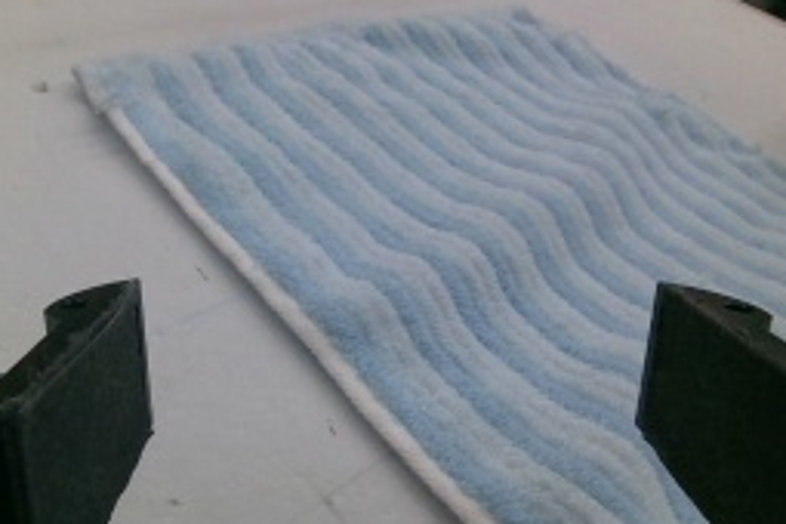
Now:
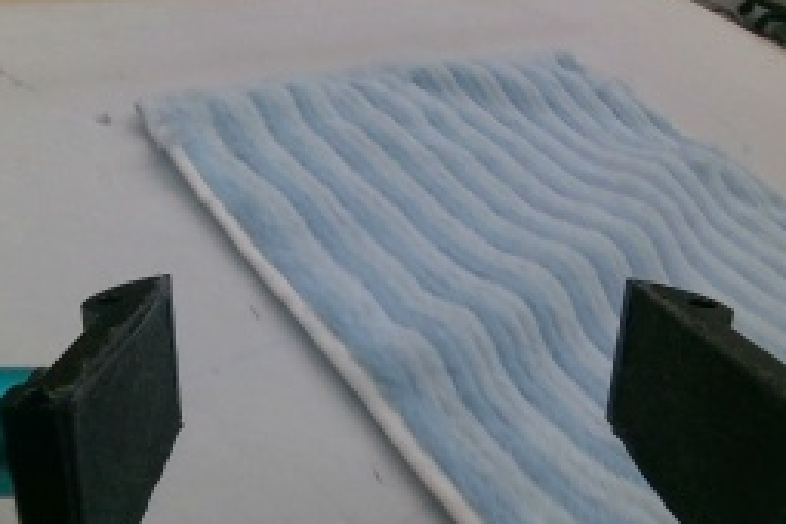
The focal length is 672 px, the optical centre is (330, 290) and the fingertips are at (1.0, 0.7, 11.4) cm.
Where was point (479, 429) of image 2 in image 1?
[435, 378]
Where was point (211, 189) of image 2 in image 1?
[154, 152]
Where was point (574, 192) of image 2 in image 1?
[532, 142]
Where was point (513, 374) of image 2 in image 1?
[470, 321]
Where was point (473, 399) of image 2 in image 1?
[429, 347]
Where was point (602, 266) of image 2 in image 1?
[560, 212]
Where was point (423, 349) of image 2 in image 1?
[377, 300]
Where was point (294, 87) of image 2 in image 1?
[240, 48]
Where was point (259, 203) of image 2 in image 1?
[204, 164]
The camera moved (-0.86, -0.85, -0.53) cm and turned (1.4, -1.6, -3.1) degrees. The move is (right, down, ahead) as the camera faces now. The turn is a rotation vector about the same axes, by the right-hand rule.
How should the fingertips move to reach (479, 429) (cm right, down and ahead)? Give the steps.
In image 1: (435, 378)
Lens distortion: small
With the camera's turn undone = (435, 378) rotated by (-1.4, 1.6, 3.1) degrees = (449, 401)
Parallax in x = 449 - 479 = -30 px
Pixels from centre = 449 - 330 = 119 px
Depth = (focal length × move right - pixels from centre × move ahead) / parallax = (672 × (-0.86) - 119 × (-0.53)) / (-30) = (-577.92 - (-63.07)) / (-30) = -514.85 / (-30) = 17.2 cm
Right of the camera = (x - centre x) × depth / focal length = (479 - 330) × 17.2 / 672 = 3.8 cm
Down from the camera = (y - centre y) × depth / focal length = (429 - 290) × 17.2 / 672 = 3.6 cm
Offset = (right, down, depth) - fingertips = (3.8, 3.6, 17.2) - (1.0, 0.7, 11.4) = (2.8, 2.9, 5.8) cm
Between the fingers? no
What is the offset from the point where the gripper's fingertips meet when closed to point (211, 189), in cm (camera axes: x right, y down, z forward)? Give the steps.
In image 1: (154, 152)
Lens distortion: small
With the camera's turn undone = (154, 152) rotated by (-1.4, 1.6, 3.1) degrees = (182, 161)
Parallax in x = 182 - 211 = -29 px
Pixels from centre = 182 - 330 = -148 px
Depth = (focal length × move right - pixels from centre × move ahead) / parallax = (672 × (-0.86) - (-148) × (-0.53)) / (-29) = (-577.92 - 78.44) / (-29) = -656.36 / (-29) = 22.6 cm
Right of the camera = (x - centre x) × depth / focal length = (211 - 330) × 22.6 / 672 = -4.0 cm
Down from the camera = (y - centre y) × depth / focal length = (189 - 290) × 22.6 / 672 = -3.4 cm
Offset = (right, down, depth) - fingertips = (-4.0, -3.4, 22.6) - (1.0, 0.7, 11.4) = (-5.0, -4.1, 11.2) cm
Between the fingers? no
